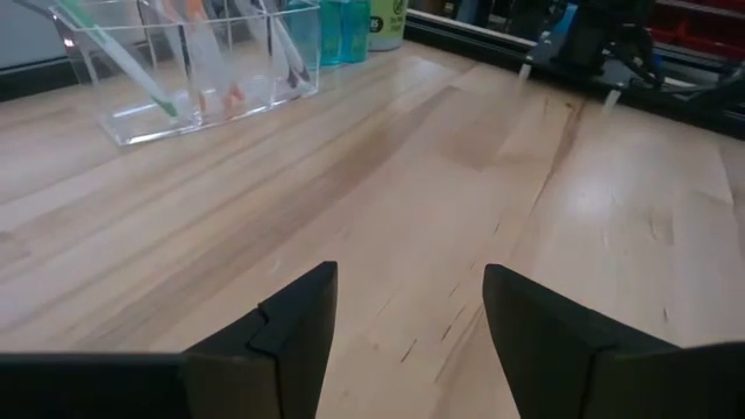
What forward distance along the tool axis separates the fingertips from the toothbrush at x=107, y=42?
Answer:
roughly 18.0 centimetres
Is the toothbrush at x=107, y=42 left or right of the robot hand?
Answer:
left
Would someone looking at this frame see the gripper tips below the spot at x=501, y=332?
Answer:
no
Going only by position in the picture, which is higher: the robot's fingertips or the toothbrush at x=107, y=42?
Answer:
the toothbrush at x=107, y=42
